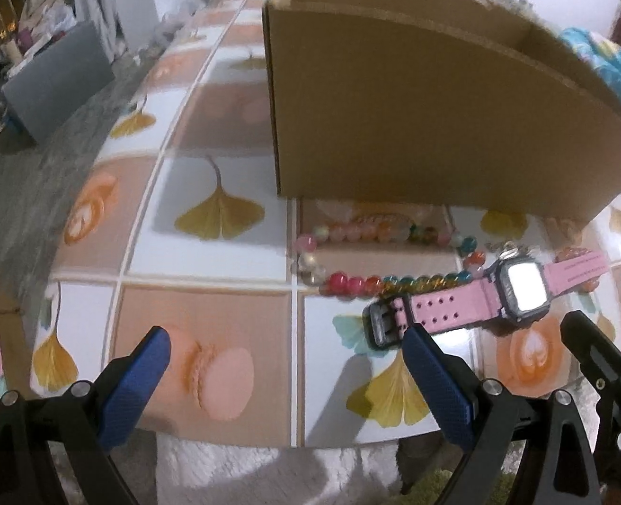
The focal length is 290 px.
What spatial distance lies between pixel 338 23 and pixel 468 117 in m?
0.087

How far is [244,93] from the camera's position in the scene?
24.3 cm

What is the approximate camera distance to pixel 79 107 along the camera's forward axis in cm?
94.5

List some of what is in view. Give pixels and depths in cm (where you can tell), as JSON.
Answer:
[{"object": "pink watch", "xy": [489, 295], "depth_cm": 15.4}, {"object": "bead bracelet", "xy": [380, 250]}, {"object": "cardboard box", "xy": [428, 113], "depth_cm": 13.2}, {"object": "patterned table", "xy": [210, 298], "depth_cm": 16.1}]

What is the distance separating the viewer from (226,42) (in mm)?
286

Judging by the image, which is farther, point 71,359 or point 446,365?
point 71,359

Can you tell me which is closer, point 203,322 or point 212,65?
point 203,322

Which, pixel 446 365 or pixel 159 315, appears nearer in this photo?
pixel 446 365

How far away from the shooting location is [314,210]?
0.633 ft

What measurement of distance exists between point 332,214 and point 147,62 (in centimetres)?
158.4

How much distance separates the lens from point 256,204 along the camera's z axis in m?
0.192

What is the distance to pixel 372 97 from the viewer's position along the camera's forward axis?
0.410ft

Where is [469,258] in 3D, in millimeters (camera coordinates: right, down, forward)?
(109, 4, 178)

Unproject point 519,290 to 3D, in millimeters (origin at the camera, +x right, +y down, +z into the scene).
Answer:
(138, 25, 154)

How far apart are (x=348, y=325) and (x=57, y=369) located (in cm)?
19.4

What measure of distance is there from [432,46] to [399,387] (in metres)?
0.171

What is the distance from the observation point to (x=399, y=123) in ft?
0.459

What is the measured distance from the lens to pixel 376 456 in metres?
0.132
